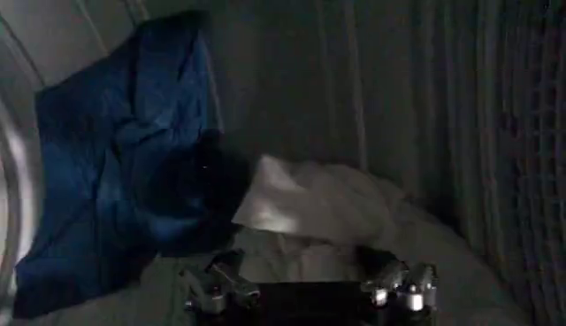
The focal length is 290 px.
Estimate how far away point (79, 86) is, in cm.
32.2
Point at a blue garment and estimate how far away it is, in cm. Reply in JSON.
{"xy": [115, 178], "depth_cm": 31.4}
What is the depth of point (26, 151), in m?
0.396
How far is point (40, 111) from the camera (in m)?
0.358
